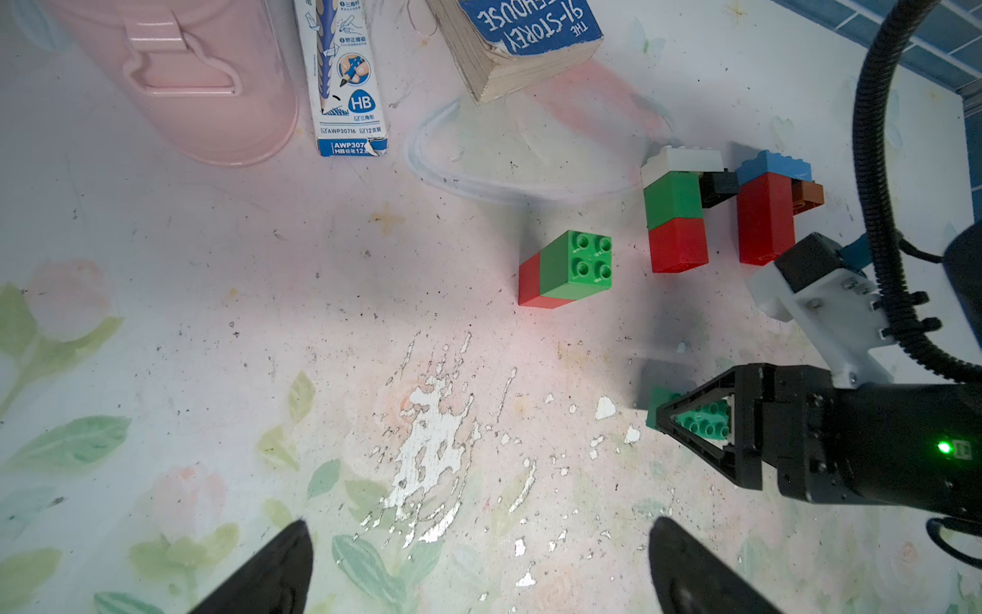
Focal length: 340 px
After spinning the image a half circle, would the small blue brick at pixel 768,162 lie right or left of centre? Format: JSON
=> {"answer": "left"}
If the gripper must avoid moving toward the small blue brick at pixel 768,162, should it shift right or left in the camera image? Format: JSON
=> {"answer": "left"}
Which side border of the image, right or left, has less space between it and the dark green oblong lego brick at pixel 673,199? Format: JSON
=> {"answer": "right"}
